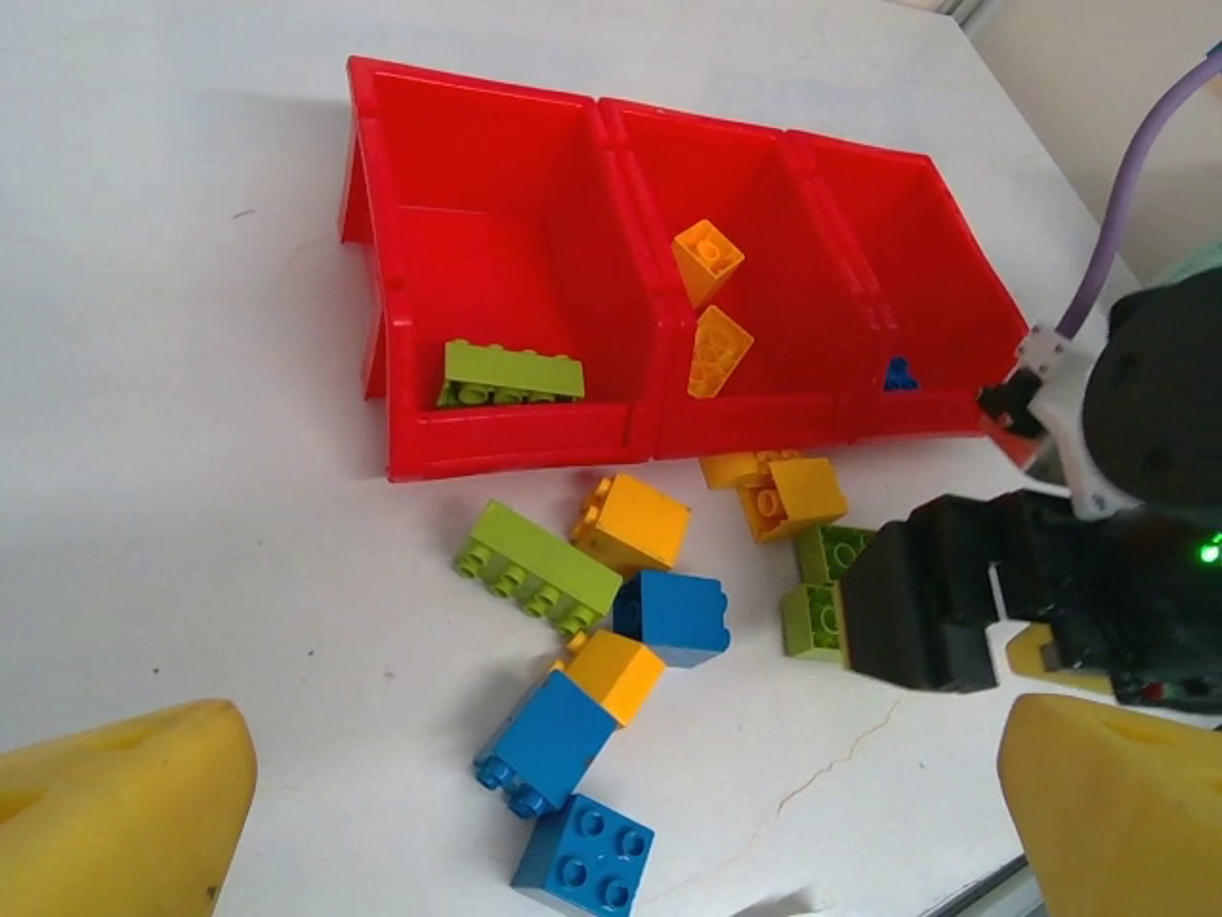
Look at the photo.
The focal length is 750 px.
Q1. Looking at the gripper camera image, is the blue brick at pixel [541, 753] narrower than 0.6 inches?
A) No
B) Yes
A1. A

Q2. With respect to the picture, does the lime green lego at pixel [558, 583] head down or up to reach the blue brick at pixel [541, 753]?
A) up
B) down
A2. B

